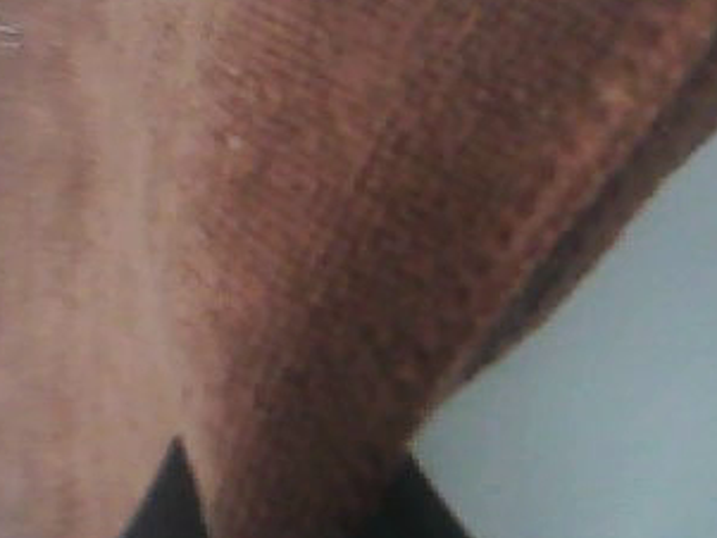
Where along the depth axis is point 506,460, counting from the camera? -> approx. 17.9 cm
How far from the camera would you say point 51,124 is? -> approx. 21.1 cm
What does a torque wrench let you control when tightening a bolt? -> How much twisting force is applied
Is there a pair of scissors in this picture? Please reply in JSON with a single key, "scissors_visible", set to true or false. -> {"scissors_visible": false}
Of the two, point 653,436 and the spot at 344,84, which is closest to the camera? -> the spot at 344,84
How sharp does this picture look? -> Soft, blurry and grainy
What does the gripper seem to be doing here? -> It seems to be pinching and holding up a piece of reddish-brown fabric.
